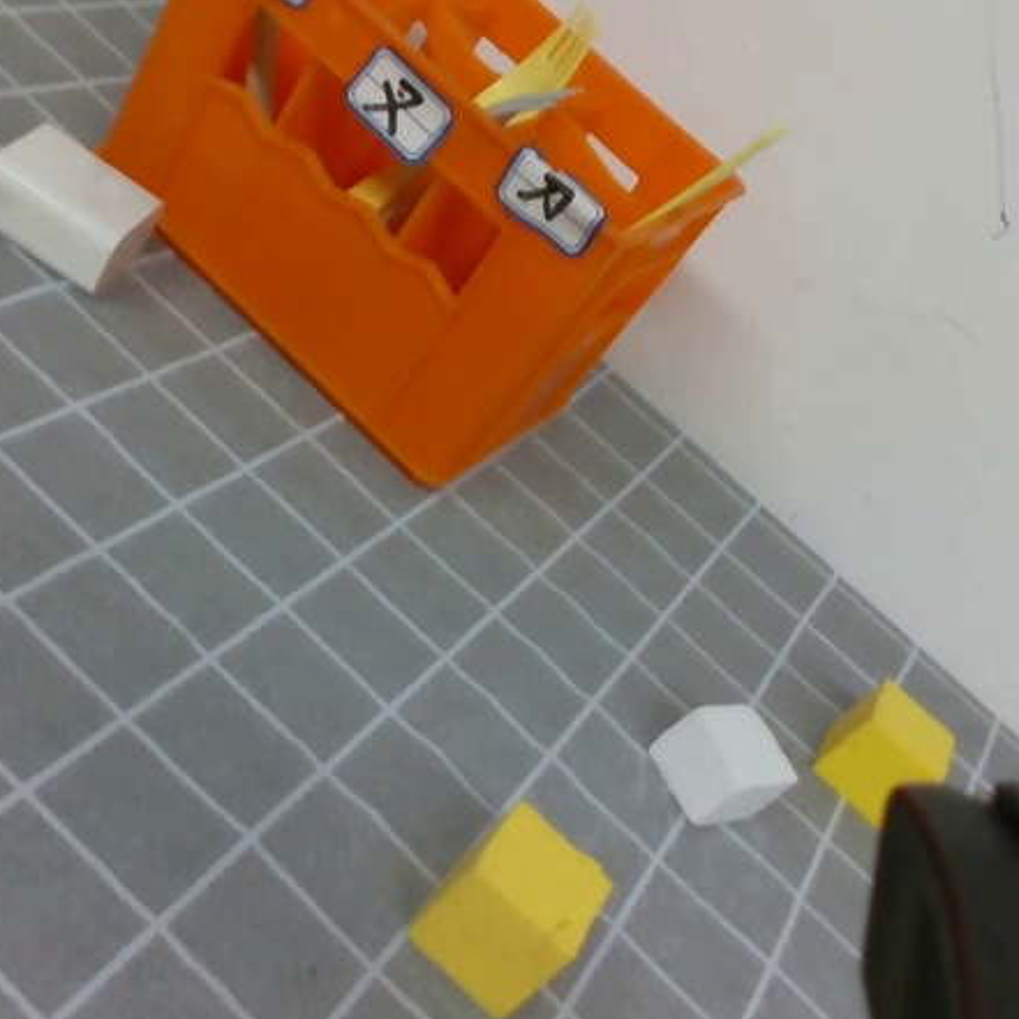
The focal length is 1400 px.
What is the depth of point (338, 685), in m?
0.43
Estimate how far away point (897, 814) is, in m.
0.11
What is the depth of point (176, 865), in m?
0.35
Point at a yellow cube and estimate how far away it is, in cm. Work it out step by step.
Pixel: (511, 913)
Opposite edges: (450, 978), (575, 848)
Apparent size = sqrt((575 - 450)^2 + (978 - 848)^2) = 180 px
Physical size ≈ 4.8 cm
Depth = focal length * physical size / apparent size = 1400 * 4.8 / 180 = 37.3 cm
